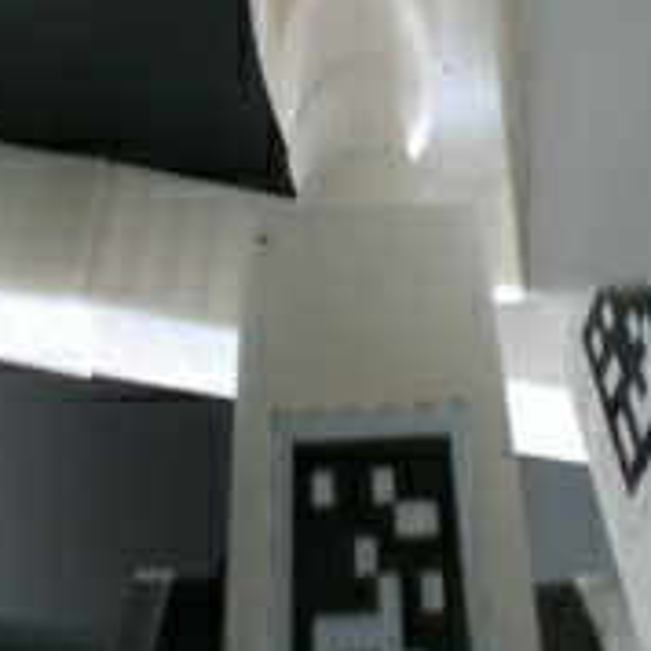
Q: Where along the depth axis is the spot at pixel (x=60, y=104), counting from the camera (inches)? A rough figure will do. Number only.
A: 7
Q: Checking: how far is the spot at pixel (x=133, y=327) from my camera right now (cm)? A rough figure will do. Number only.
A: 16
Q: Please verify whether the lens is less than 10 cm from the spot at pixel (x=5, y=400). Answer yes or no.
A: No.
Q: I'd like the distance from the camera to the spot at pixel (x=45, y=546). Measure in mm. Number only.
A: 308
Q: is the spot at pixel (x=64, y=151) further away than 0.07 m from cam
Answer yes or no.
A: Yes.
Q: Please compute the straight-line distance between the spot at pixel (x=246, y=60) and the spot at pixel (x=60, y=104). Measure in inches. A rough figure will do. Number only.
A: 2
